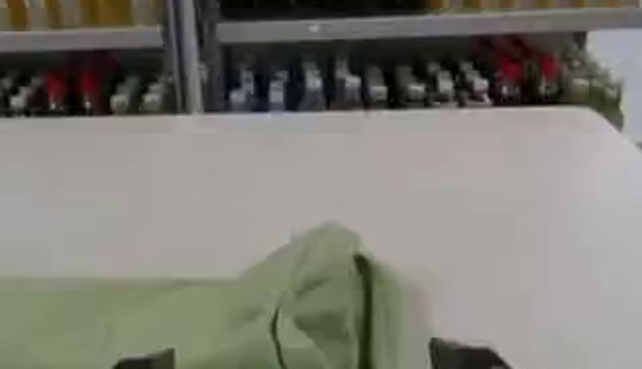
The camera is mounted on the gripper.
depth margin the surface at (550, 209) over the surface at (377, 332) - 0.14 metres
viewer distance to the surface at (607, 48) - 1.91 metres
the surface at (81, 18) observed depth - 1.32 metres
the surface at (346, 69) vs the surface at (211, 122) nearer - the surface at (211, 122)
